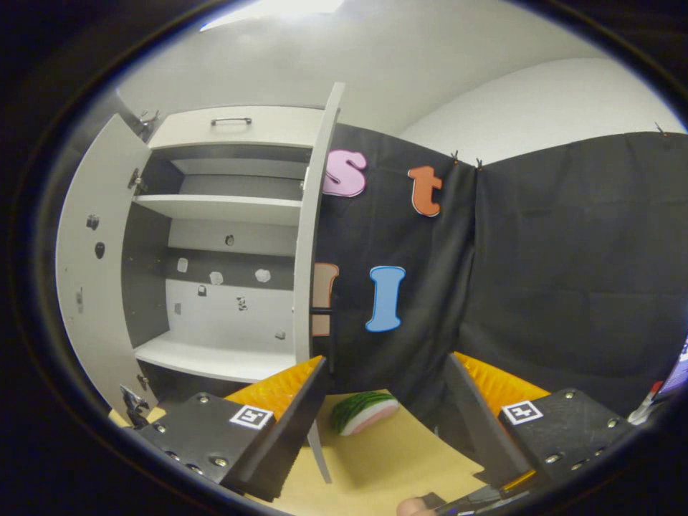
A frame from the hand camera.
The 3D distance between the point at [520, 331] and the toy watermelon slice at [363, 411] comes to 63cm.
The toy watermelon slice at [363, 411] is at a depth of 61cm.
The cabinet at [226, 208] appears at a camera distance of 43cm.
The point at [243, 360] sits 55cm from the camera.
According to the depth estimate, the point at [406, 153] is 80cm from the camera.
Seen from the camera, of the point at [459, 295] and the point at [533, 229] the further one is the point at [459, 295].
